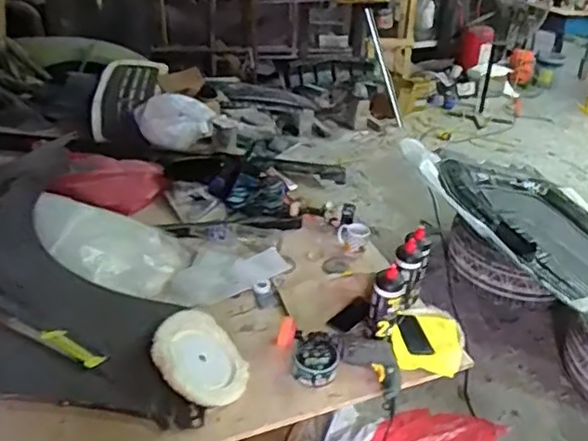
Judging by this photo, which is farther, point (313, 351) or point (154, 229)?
point (154, 229)

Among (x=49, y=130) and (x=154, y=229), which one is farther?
(x=49, y=130)

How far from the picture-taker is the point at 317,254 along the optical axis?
205.5 centimetres

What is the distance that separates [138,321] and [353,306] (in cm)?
62.3

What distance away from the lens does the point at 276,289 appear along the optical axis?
1.853m

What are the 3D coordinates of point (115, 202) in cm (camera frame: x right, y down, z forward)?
(-63.1, -6.8, 227.2)

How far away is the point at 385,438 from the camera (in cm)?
169.2

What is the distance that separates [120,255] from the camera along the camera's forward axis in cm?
180.5

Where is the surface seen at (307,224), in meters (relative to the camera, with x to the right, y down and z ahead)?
(0.057, 0.013, 2.162)

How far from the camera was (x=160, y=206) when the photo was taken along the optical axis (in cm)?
227.3

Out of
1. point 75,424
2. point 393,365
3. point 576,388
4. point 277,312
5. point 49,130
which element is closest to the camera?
point 75,424

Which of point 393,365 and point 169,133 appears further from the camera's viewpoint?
point 169,133

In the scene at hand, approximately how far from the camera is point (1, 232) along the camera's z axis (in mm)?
1766

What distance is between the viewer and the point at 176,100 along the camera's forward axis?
8.845ft

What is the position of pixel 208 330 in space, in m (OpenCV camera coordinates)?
(-0.209, 0.284, 1.583)

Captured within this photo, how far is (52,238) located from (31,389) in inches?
18.74

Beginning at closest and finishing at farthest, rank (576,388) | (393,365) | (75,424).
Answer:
(75,424) < (393,365) < (576,388)

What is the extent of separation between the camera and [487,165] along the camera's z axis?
279.6cm

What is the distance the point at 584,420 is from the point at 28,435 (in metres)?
1.662

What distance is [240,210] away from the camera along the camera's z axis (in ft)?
7.378

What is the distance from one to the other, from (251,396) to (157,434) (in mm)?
231

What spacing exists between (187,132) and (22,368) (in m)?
1.489

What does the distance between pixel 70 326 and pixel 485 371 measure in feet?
4.626
